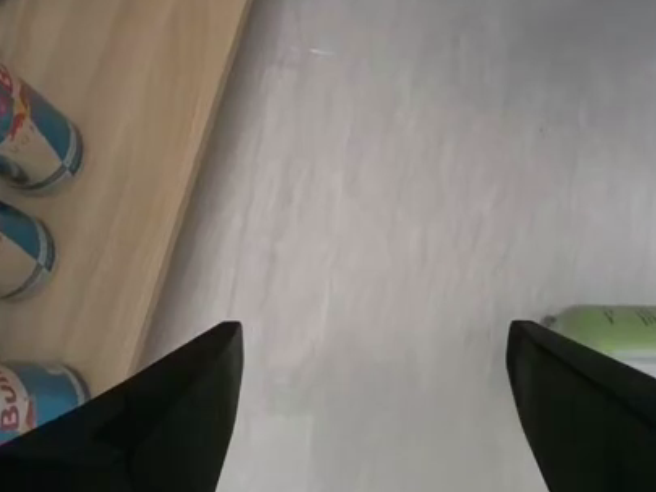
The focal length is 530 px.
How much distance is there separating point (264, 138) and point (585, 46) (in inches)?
9.38

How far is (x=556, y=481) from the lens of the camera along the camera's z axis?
0.285 feet

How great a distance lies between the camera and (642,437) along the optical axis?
0.067 metres

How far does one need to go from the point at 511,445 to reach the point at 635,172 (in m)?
0.201

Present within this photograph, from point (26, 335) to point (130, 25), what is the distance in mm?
200

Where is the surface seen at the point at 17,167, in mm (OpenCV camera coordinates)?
(-160, -40, 267)

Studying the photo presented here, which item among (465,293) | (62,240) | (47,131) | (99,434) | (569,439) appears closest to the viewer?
(99,434)

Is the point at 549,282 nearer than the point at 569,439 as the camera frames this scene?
No

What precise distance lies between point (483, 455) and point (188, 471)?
0.285m

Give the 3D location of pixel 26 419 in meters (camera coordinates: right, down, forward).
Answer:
(-0.126, 0.073, 0.215)

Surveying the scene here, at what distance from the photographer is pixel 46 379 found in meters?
0.245

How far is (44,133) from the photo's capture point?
26.9 centimetres

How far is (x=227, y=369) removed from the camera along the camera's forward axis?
0.092 metres

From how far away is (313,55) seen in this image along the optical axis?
0.375 m

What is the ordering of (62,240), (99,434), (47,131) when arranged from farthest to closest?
(62,240)
(47,131)
(99,434)

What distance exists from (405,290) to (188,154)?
0.160m

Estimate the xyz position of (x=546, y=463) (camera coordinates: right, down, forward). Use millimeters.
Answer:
(38, 38, 90)

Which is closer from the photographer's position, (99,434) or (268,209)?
(99,434)

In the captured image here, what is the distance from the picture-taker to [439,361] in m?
0.330

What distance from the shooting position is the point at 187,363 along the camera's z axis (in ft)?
0.270

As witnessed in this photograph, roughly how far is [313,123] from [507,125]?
13.4cm

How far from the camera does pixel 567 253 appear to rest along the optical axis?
13.56 inches

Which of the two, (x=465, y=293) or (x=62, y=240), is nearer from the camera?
(x=62, y=240)
